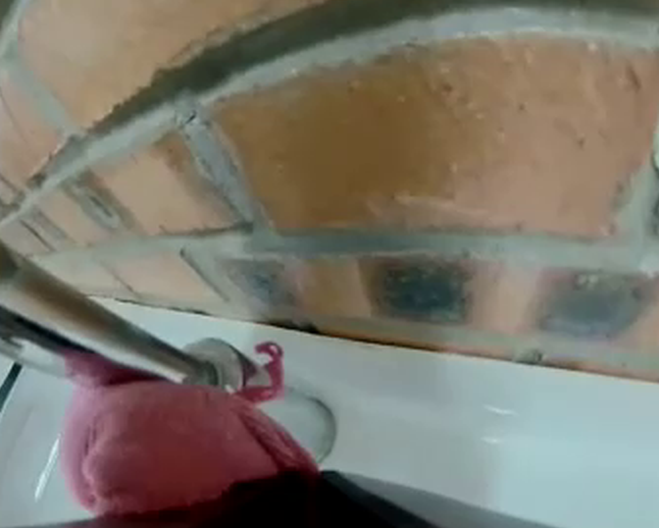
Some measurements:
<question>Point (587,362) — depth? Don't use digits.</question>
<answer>eleven centimetres</answer>
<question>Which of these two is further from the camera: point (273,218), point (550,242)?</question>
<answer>point (273,218)</answer>
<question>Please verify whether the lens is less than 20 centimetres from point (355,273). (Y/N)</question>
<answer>Y</answer>
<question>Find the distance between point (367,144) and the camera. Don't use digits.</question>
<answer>seven centimetres</answer>
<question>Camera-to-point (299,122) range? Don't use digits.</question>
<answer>seven centimetres</answer>
